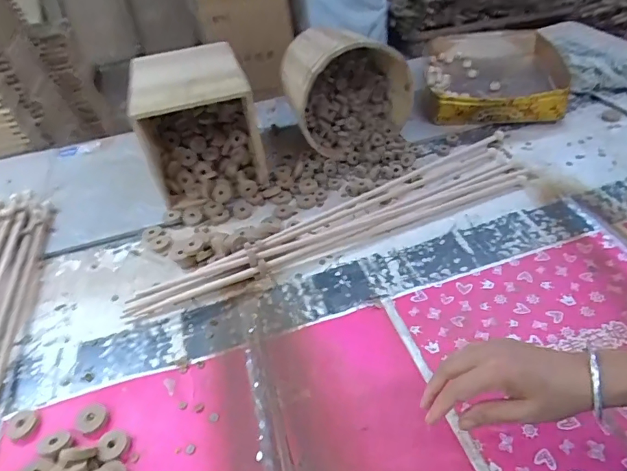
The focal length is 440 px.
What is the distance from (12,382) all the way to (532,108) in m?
0.985

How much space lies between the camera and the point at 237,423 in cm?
51.4

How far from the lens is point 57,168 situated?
0.963 meters

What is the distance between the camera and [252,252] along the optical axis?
2.202ft

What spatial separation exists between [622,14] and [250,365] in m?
1.625

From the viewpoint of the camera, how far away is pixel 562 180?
2.495 ft

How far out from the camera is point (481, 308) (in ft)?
1.943

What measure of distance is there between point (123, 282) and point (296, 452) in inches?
15.95

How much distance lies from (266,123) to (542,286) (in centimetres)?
73.1

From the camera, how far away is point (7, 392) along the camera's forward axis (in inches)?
23.18

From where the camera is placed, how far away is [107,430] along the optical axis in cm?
51.7

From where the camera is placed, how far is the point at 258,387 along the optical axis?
0.545 meters

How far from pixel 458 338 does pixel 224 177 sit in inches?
20.94

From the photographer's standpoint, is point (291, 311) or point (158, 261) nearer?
point (291, 311)

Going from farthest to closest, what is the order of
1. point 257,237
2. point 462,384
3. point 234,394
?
point 257,237
point 234,394
point 462,384

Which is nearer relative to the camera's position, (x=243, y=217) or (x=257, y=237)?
(x=257, y=237)

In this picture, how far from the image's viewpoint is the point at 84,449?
1.604 feet

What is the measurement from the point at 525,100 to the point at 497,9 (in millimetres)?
1987

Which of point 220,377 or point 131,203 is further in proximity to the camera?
point 131,203

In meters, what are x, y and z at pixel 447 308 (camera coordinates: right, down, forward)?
(0.183, 0.100, 0.599)

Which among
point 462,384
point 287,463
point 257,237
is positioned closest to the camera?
point 462,384

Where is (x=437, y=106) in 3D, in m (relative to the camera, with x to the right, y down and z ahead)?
(0.255, -0.264, 0.903)

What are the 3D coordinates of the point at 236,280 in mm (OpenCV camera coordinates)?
(-118, 69, 673)
